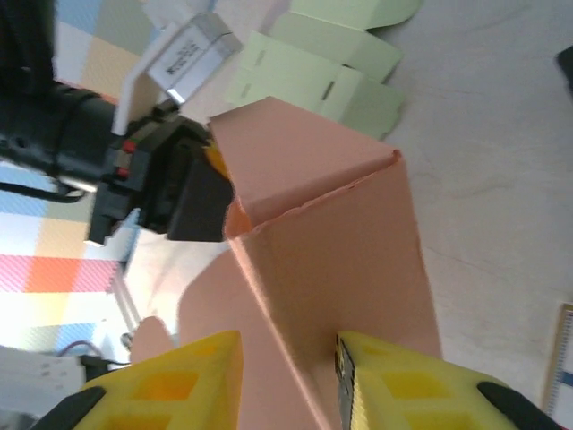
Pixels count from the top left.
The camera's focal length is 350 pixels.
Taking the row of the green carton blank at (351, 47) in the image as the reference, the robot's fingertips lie below it.
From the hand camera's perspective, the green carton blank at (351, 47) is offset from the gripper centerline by 2.7 in up.
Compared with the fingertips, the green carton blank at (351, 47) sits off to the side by 2.6 in to the right.
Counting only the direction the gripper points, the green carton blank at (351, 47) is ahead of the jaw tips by 12.7 in.
